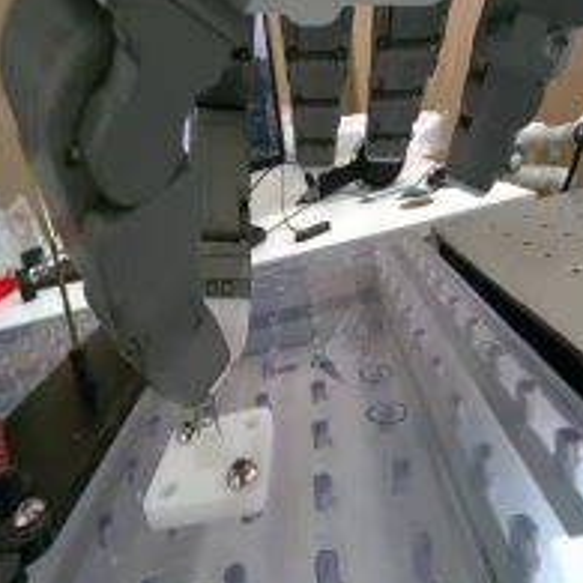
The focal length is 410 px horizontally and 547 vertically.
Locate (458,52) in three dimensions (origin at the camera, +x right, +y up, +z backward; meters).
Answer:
(0.893, 0.962, -2.200)

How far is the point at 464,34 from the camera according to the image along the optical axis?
7.146ft

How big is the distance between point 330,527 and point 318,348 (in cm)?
9.6

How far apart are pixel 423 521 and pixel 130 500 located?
9.7 centimetres

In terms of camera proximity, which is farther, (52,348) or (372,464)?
(52,348)

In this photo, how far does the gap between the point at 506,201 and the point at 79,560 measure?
627 mm

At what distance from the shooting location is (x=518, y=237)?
0.27 metres

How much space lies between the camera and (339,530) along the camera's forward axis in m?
0.11

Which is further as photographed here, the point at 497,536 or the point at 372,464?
the point at 372,464

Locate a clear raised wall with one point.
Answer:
(464, 405)

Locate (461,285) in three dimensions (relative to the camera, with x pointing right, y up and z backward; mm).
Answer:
(94, 2, -226)

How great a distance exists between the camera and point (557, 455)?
0.12 meters

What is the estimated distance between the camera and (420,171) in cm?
92.1

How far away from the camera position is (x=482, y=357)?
0.17 m

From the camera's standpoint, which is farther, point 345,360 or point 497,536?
point 345,360

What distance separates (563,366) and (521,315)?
1.37 inches

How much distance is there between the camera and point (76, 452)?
16.0cm

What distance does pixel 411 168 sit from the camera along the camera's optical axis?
0.97m
